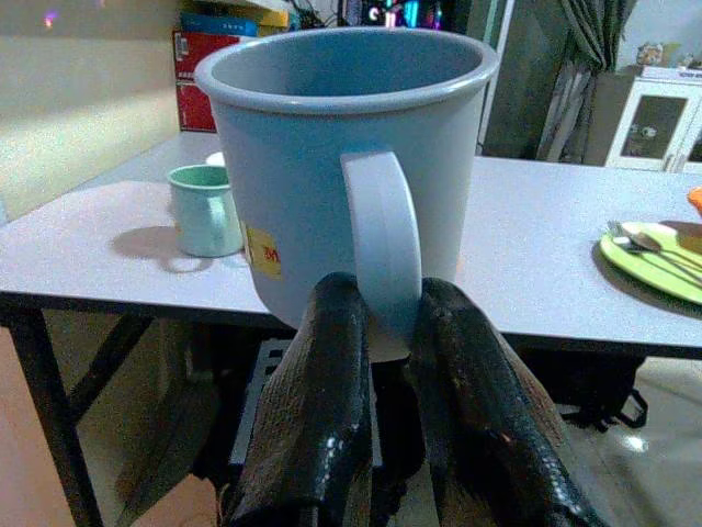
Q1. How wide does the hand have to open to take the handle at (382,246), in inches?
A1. 0.5 in

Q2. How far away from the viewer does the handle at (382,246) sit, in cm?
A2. 8.3 cm

